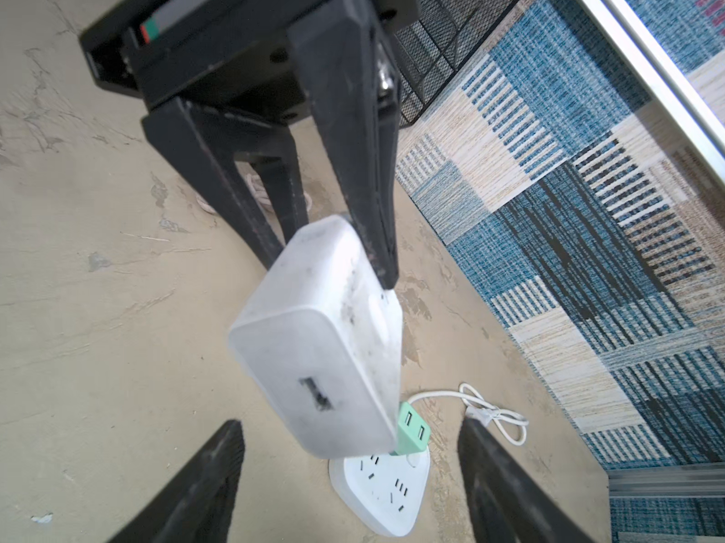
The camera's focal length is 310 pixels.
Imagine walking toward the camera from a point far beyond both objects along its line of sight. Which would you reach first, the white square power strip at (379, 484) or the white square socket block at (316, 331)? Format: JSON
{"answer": "the white square power strip"}

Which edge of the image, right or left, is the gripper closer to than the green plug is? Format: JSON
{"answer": "left"}

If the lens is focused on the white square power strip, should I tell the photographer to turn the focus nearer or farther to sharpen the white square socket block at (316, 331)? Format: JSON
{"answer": "nearer"}

